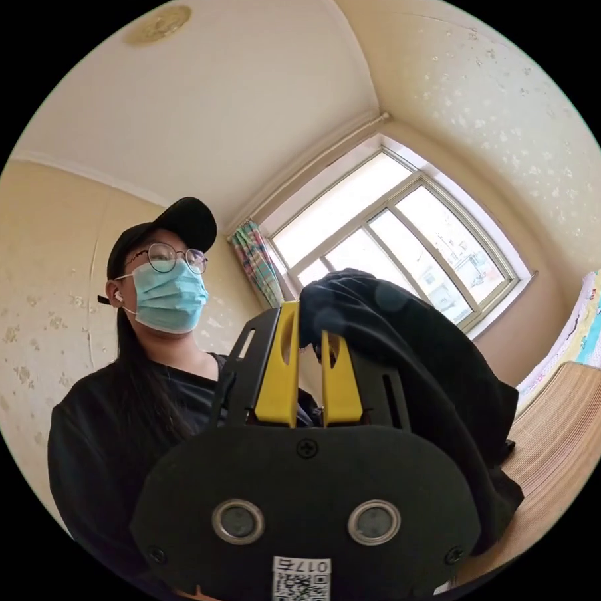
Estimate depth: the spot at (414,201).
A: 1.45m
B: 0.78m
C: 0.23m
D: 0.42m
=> A: 1.45m
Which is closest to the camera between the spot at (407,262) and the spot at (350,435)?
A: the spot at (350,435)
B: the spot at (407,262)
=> A: the spot at (350,435)
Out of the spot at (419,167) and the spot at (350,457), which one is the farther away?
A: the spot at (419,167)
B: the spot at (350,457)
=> A: the spot at (419,167)
